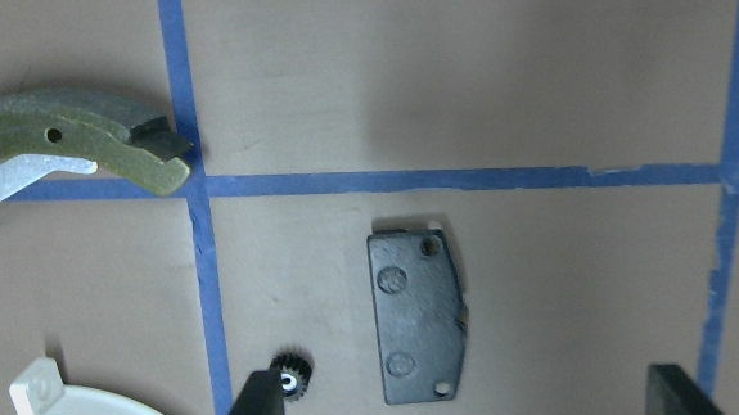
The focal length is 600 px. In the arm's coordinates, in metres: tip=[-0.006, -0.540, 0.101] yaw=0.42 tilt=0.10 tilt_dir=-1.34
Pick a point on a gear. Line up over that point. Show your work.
Gear: at (296, 370)
Where the gripper would land: (448, 243)
Gap right in the image ≈ -0.074 m
Gap up in the image ≈ -0.065 m
Image right, in the arm's axes = (cos(yaw), sin(yaw)) = (cos(0.42), sin(0.42)) = (0.913, 0.408)
Image up, in the arm's axes = (-sin(yaw), cos(yaw)) = (-0.408, 0.913)
Move = gap right × image right + gap up × image up = -0.074 × (0.913, 0.408) + (-0.065) × (-0.408, 0.913) = (-0.041, -0.090) m
Target = tip + move = (-0.006, -0.540) + (-0.041, -0.090) = (-0.047, -0.630) m
Length of the move = √((-0.041)² + (-0.090)²) = 0.099 m
Already lined up (within 0.02 m)? 0.099 ≥ 0.02, so no
